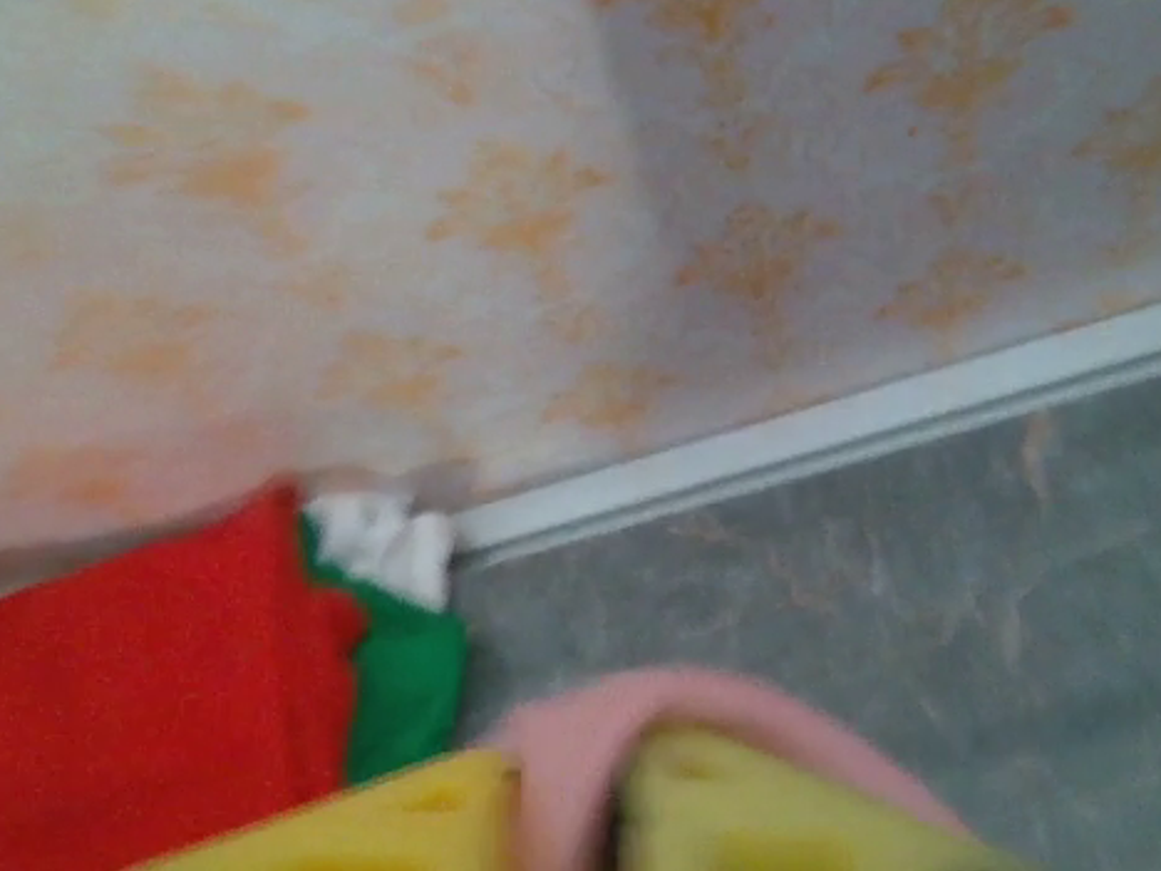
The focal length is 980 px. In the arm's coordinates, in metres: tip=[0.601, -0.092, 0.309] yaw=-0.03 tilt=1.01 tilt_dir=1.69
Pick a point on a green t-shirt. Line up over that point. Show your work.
Green t-shirt: pixel (408, 666)
Where the gripper would land: (560, 768)
Error right in the picture ≈ -0.129 m
Error up in the picture ≈ 0.093 m
Picture right, in the arm's axes = (cos(yaw), sin(yaw)) = (cos(-0.03), sin(-0.03)) = (1.000, -0.030)
Picture up, in the arm's axes = (-sin(yaw), cos(yaw)) = (0.030, 1.000)
Move = error right · picture right + error up · picture up = -0.129 · (1.000, -0.030) + 0.093 · (0.030, 1.000) = (-0.126, 0.097) m
Target = tip + move = (0.601, -0.092) + (-0.126, 0.097) = (0.475, 0.005) m
Distance to move = √((-0.126)² + 0.097²) = 0.159 m
Lined up already (within 0.02 m)? 0.159 ≥ 0.02, so no
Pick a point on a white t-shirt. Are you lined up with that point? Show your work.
White t-shirt: pixel (375, 542)
Where the gripper would land: (560, 768)
Error right in the picture ≈ -0.150 m
Error up in the picture ≈ 0.150 m
Picture right, in the arm's axes = (cos(yaw), sin(yaw)) = (cos(-0.03), sin(-0.03)) = (1.000, -0.030)
Picture up, in the arm's axes = (-sin(yaw), cos(yaw)) = (0.030, 1.000)
Move = error right · picture right + error up · picture up = -0.150 · (1.000, -0.030) + 0.150 · (0.030, 1.000) = (-0.145, 0.154) m
Target = tip + move = (0.601, -0.092) + (-0.145, 0.154) = (0.456, 0.062) m
Distance to move = √((-0.145)² + 0.154²) = 0.212 m
Lined up (within 0.02 m)? 0.212 ≥ 0.02, so no
